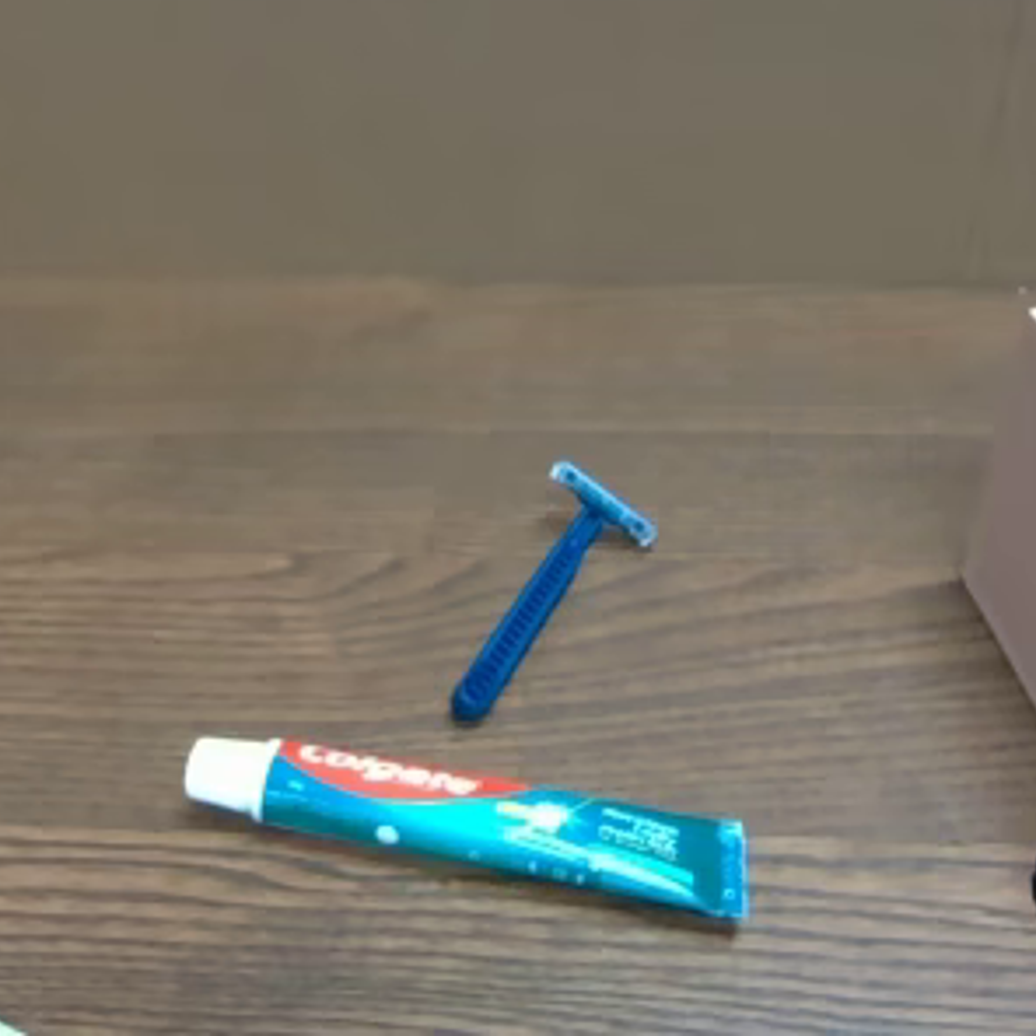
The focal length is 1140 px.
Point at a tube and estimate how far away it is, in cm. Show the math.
Pixel: (540, 831)
Endpoints: (186, 770), (744, 872)
Size in the image = √((744 − 186)² + (872 − 770)²) = 567 px
Real size ≈ 14.4 cm
Distance from the camera = focal length × real size / size in the image = 1140 × 14.4 / 567 = 29.0 cm
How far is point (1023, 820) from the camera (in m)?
0.302
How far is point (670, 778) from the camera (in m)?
0.315
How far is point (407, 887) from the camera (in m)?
0.284
